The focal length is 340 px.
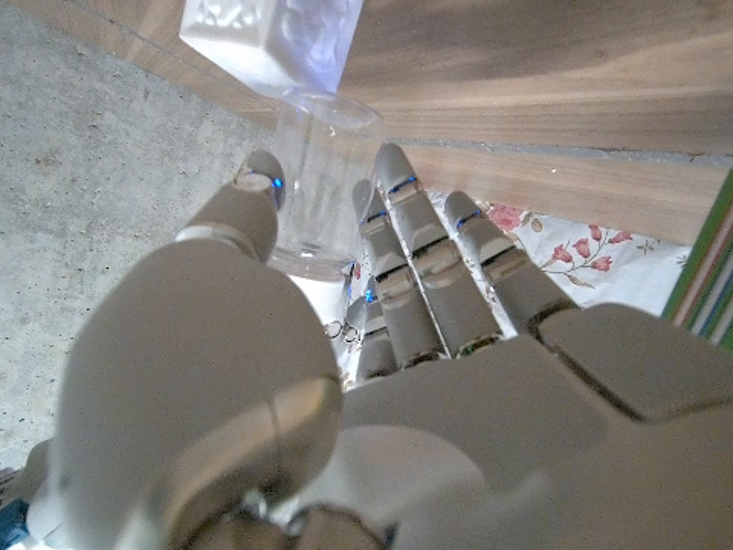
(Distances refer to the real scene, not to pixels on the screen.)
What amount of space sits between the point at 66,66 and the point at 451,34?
2.103 feet

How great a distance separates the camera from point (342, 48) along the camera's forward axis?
0.551 feet

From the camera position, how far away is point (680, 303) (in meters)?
0.131

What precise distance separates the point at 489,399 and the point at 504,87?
202 millimetres

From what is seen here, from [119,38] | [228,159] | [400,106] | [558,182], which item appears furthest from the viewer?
[228,159]

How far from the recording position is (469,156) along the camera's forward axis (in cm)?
37.2

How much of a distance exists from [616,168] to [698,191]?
0.054 meters

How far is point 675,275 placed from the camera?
41.1 cm

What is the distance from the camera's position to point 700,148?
0.198 meters

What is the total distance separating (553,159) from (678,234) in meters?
0.197

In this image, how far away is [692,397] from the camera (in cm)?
5.7

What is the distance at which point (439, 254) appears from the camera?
0.120m

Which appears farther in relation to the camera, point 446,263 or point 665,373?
point 446,263

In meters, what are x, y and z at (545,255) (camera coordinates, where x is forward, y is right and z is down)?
(0.527, 0.272, -0.026)

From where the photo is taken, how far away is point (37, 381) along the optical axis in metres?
0.613

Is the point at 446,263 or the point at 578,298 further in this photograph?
the point at 578,298

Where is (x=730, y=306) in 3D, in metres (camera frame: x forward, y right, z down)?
(0.114, 0.118, 0.010)

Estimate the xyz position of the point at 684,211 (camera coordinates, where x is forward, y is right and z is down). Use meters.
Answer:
(0.299, 0.270, -0.049)

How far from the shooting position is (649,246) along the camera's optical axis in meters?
0.432

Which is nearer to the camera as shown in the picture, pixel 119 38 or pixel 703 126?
pixel 703 126

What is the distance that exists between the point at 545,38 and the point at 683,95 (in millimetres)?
67

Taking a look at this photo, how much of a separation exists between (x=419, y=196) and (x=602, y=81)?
0.118m

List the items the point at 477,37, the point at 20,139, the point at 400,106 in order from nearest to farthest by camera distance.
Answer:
the point at 477,37, the point at 400,106, the point at 20,139
